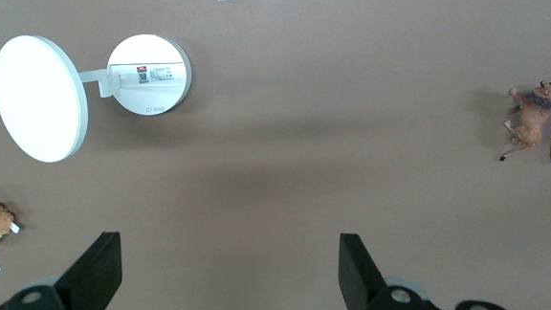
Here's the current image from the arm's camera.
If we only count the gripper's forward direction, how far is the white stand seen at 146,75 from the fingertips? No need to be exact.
38 centimetres
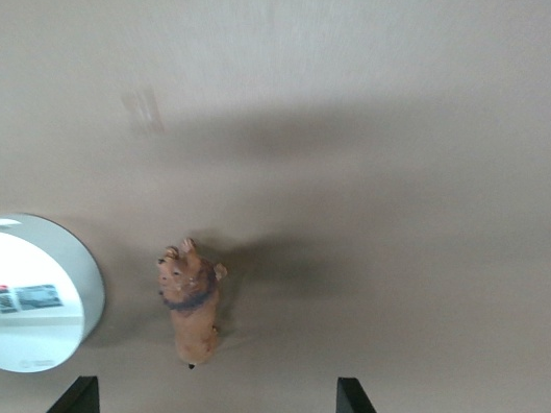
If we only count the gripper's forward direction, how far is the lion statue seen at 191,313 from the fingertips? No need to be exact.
8 centimetres
